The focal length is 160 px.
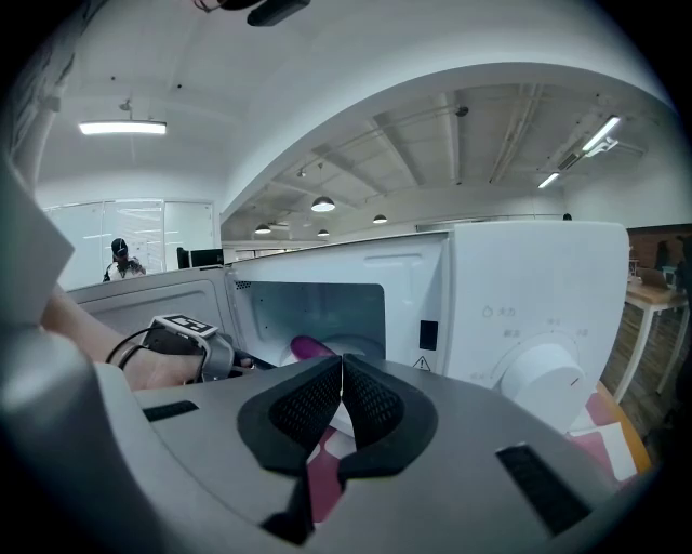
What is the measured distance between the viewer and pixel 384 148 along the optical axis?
3.367 meters

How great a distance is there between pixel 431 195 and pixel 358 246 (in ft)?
21.086

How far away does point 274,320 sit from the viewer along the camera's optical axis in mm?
377

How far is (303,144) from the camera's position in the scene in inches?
53.51

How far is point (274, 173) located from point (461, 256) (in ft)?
7.753

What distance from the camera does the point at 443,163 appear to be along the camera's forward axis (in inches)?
151.24

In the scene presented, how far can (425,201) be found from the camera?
5204mm

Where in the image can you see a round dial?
(545,372)

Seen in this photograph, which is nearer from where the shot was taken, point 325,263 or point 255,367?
point 325,263

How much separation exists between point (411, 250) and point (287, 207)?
645.3 centimetres

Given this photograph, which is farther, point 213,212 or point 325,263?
point 213,212

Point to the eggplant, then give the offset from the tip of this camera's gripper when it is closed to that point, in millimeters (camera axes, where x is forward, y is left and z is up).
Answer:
(313,347), offset (176, 51, -82)

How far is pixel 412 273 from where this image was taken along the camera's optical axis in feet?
0.351

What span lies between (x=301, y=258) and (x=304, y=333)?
13.12 inches

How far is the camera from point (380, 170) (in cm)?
437.1

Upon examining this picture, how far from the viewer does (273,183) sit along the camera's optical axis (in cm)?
399.1

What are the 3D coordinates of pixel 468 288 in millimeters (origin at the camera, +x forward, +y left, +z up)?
(66, -59, -7)

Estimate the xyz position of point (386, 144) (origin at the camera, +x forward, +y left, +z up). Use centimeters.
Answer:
(321.1, -99.7, 307.4)

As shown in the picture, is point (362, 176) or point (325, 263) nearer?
point (325, 263)
